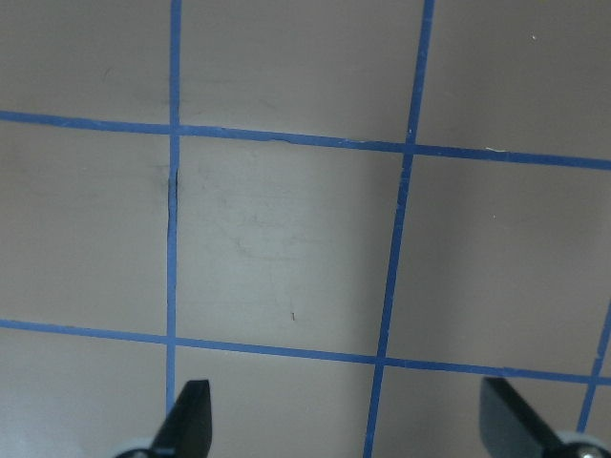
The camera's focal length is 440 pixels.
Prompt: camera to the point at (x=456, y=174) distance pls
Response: Approx. 0.451 m.

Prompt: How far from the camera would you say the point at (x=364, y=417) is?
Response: Approx. 0.518 m.

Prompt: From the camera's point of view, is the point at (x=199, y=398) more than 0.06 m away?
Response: Yep.

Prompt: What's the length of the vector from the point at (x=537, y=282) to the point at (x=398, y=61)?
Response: Approx. 0.275 m.

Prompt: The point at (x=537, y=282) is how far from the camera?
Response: Approx. 0.473 m.

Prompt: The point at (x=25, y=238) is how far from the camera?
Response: Approx. 0.487 m.

